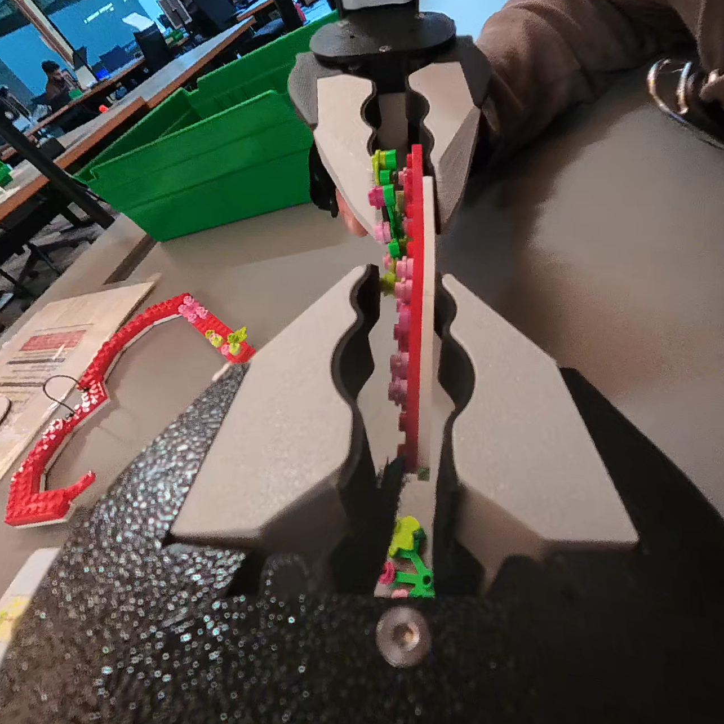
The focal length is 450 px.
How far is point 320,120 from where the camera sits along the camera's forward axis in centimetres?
18.1

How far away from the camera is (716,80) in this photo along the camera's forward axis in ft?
0.445

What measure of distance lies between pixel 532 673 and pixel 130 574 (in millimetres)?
50

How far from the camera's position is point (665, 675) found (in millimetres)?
48

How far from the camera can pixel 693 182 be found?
0.220 m

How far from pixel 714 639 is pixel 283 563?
5.3 cm

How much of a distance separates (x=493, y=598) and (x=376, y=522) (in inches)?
5.51

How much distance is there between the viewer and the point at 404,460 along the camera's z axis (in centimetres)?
11.7

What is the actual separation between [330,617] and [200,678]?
14 mm

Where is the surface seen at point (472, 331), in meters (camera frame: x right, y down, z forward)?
(0.026, -0.008, 0.103)

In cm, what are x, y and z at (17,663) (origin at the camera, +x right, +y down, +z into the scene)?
(-3.8, 3.3, 5.8)

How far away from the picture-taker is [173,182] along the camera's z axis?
45.1 cm

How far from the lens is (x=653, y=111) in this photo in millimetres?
268

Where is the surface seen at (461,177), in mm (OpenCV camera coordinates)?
(38, -70, 161)

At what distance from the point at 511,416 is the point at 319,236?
1.061 feet

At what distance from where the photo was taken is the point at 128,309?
45.5 cm

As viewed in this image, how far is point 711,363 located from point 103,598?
0.198m

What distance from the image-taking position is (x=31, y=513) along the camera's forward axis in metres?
0.288
